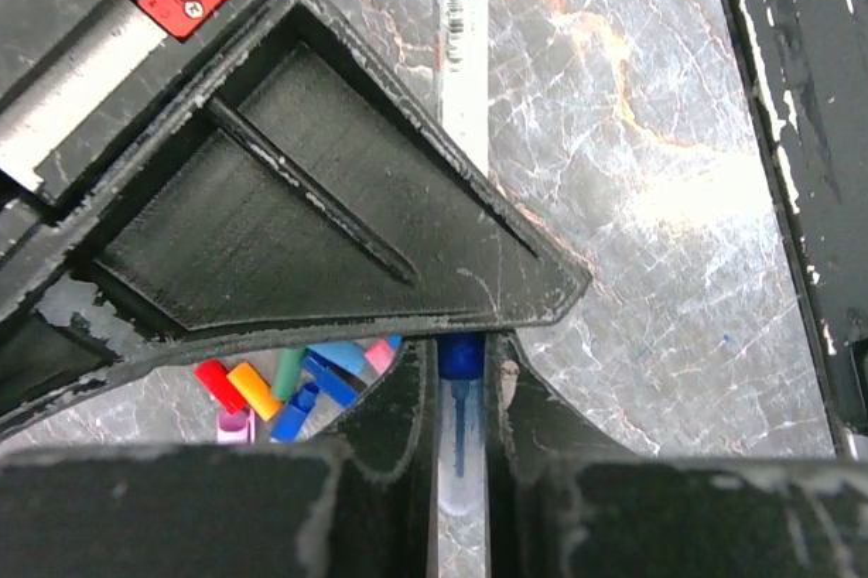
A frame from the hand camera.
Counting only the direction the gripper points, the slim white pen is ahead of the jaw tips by 0.040 metres.
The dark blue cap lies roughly 0.024 metres from the fingertips.
